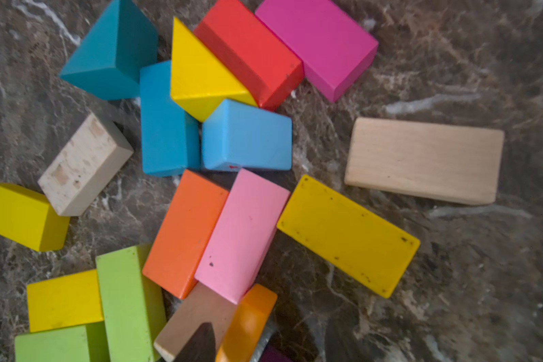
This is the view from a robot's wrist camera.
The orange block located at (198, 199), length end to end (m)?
In the real world, the longest dimension of the orange block located at (198, 199) is about 0.060 metres.
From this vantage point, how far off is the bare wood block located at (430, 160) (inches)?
The bare wood block located at (430, 160) sits 4.0 inches from the camera.
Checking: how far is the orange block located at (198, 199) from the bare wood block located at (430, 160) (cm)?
Between the orange block located at (198, 199) and the bare wood block located at (430, 160), the distance is 11.3 centimetres.
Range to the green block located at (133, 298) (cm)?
From the viewpoint of this photo, the green block located at (133, 298) is 12.9 centimetres away.
